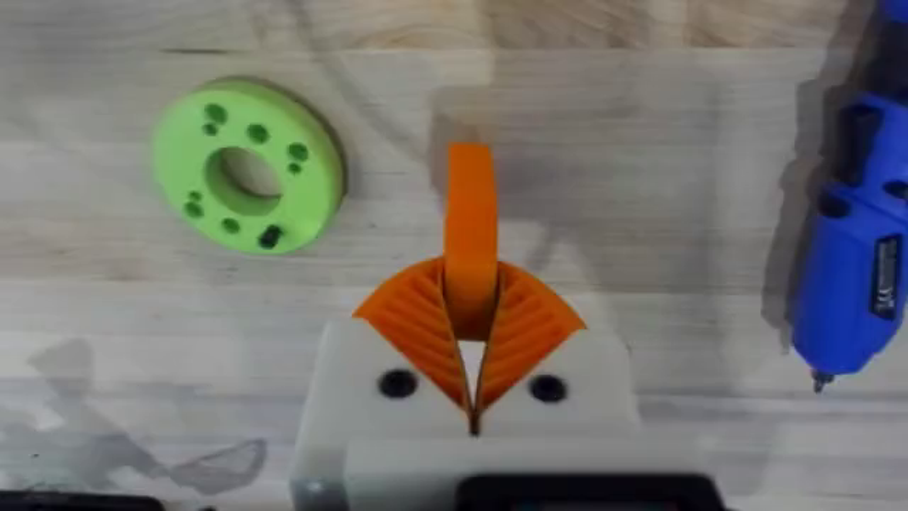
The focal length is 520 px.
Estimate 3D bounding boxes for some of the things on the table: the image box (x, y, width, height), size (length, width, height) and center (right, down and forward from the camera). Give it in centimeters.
1. green plastic ring: [153, 79, 190, 175]; [8.8, 8.6, 2.3]; [-9.9, -4.3, 25.9] cm

